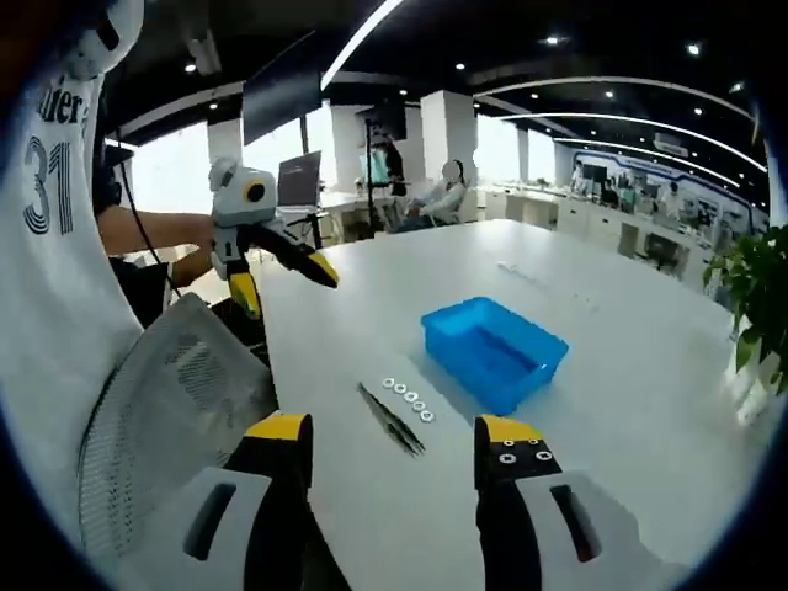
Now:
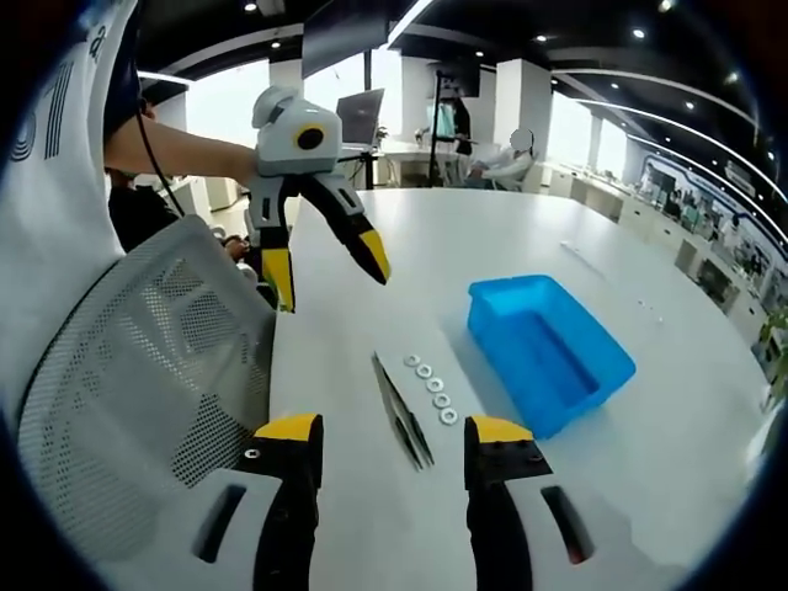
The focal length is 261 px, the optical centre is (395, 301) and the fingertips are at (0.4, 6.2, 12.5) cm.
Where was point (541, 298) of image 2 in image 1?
[482, 316]
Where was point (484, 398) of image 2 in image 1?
[450, 398]
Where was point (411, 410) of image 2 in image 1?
[399, 417]
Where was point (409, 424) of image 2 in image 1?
[399, 427]
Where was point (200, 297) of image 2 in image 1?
[211, 362]
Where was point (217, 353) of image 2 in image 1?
[230, 407]
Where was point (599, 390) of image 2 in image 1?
[540, 373]
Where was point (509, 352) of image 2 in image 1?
[462, 361]
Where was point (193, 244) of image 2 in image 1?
[197, 319]
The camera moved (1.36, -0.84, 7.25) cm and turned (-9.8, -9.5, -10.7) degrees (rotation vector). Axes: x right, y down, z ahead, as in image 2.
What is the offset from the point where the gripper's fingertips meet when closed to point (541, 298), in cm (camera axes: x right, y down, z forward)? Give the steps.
Same point in image 1: (482, 316)
Lens distortion: too large to triangulate
Depth ≈ 29.3 cm
Right of the camera ≈ 18.3 cm
Down from the camera ≈ -0.3 cm
From the fingertips = (right, down, depth) - fingertips = (18.3, -0.3, 29.3) - (0.4, 6.2, 12.5) = (17.9, -6.5, 16.8) cm
Between the fingers? no
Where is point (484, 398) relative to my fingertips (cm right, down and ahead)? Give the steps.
Same point in image 1: (450, 398)
Lens distortion: small
Corrected for the turn = (450, 398) rotated by (9.8, 9.5, 10.7) degrees = (478, 365)
Parallax in y = 365 - 398 = -33 px
Pixels from centre = 365 - 301 = 64 px
Depth = (focal length · move down - pixels from centre · move ahead) / parallax = (261 · (-0.84) - 64 · 7.25) / (-33) = (-219.24 - 464) / (-33) = -683.24 / (-33) = 20.7 cm
Right of the camera ≈ 7.7 cm
Down from the camera ≈ 8.5 cm
From the fingertips = (right, down, depth) - fingertips = (7.7, 8.5, 20.7) - (0.4, 6.2, 12.5) = (7.3, 2.3, 8.2) cm
Between the fingers? no
